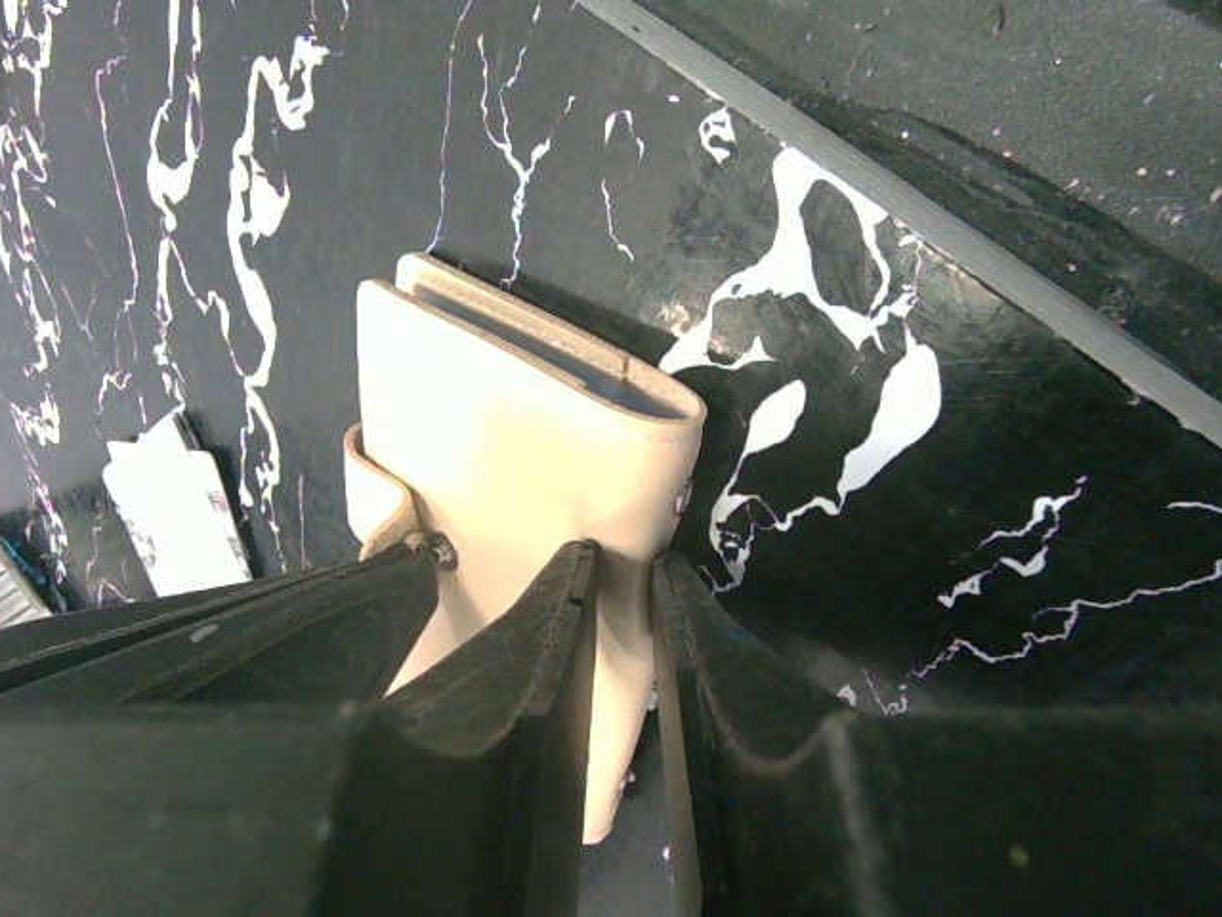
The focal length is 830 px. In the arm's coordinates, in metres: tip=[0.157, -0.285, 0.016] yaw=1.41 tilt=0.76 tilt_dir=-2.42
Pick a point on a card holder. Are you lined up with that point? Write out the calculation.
Card holder: pixel (510, 440)
Where the gripper would land if lowered vertically: (622, 564)
Gap right in the image ≈ -0.021 m
Gap up in the image ≈ 0.021 m
Image right, in the arm's axes = (cos(yaw), sin(yaw)) = (cos(1.41), sin(1.41)) = (0.160, 0.987)
Image up, in the arm's axes = (-sin(yaw), cos(yaw)) = (-0.987, 0.160)
Move = gap right × image right + gap up × image up = -0.021 × (0.160, 0.987) + 0.021 × (-0.987, 0.160) = (-0.024, -0.017) m
Target = tip + move = (0.157, -0.285) + (-0.024, -0.017) = (0.133, -0.302) m
Length of the move = √((-0.024)² + (-0.017)²) = 0.029 m
Lined up (within 0.02 m)? 0.029 ≥ 0.02, so no
